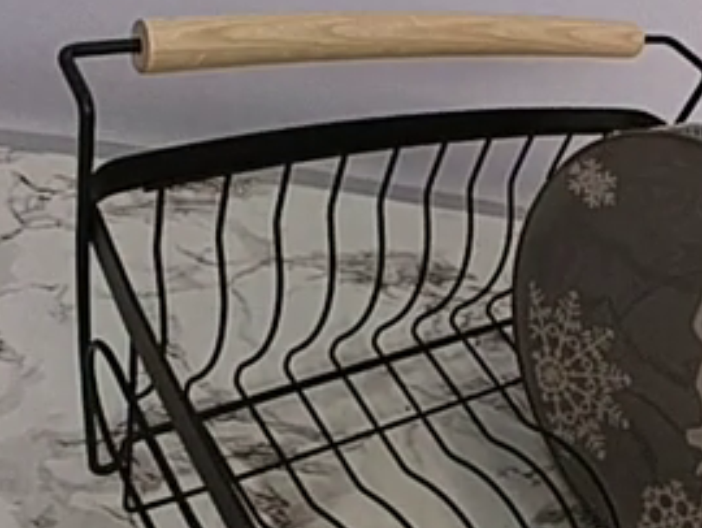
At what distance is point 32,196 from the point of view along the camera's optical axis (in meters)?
0.497

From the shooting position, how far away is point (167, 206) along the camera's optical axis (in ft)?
1.706

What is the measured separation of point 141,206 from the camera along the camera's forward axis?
1.686ft

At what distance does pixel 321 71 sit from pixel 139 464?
0.277 m

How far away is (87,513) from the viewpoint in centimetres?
36.2

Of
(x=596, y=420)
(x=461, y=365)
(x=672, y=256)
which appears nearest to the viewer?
(x=672, y=256)

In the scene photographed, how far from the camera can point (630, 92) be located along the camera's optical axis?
0.579m

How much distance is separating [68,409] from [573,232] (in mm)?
250

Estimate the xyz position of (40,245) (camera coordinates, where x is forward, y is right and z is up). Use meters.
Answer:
(0.471, -0.173, 0.013)

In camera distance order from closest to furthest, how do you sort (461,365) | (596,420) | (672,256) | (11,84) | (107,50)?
(107,50) < (672,256) < (596,420) < (461,365) < (11,84)

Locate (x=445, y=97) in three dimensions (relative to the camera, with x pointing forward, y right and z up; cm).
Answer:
(56.9, 6.0, 10.9)

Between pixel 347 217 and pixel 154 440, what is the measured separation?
218 millimetres

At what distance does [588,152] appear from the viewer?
1.253 ft

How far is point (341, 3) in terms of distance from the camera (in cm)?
52.6

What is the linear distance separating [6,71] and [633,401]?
42.6 centimetres

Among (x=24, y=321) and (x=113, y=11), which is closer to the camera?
(x=24, y=321)

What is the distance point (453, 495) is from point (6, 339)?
0.237 metres

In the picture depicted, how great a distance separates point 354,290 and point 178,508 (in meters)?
0.182

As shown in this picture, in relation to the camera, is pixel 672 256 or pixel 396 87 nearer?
pixel 672 256

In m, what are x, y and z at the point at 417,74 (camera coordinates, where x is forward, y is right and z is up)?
(0.557, 0.040, 0.122)

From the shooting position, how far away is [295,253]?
1.702 ft

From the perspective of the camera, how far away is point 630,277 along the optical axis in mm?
378
